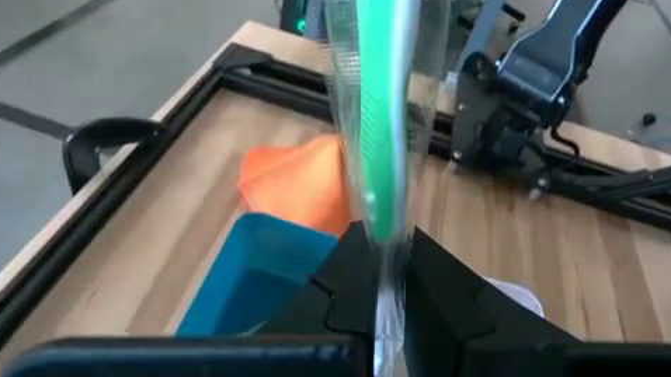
<question>How far from the camera would you say point (x=49, y=76) is? Reply in plain English.</question>
<answer>Along the camera's viewing axis, point (x=49, y=76) is 182 centimetres out.</answer>
<question>What depth would a depth sensor at the camera report for point (x=417, y=369)? Reply in plain English.</question>
<answer>The distance between the lens and point (x=417, y=369) is 8 centimetres.</answer>
<question>What distance is point (x=244, y=14) from the camera at? Reply in plain English.</question>
<answer>The z-distance from the camera to point (x=244, y=14) is 246 centimetres.</answer>
<question>What's the depth to point (x=661, y=112)? Reply in plain English.</question>
<answer>From the lens, point (x=661, y=112) is about 253 centimetres away.</answer>
<question>Of the two, point (x=552, y=194) and point (x=0, y=0), which is closest to the camera? Reply in plain English.</question>
<answer>Of point (x=552, y=194) and point (x=0, y=0), the one in front from the camera's view is point (x=552, y=194).</answer>
<question>Work out how far point (x=14, y=0) is from the camera's viewpoint. Reply in plain English.</question>
<answer>The distance between the lens and point (x=14, y=0) is 215 centimetres.</answer>
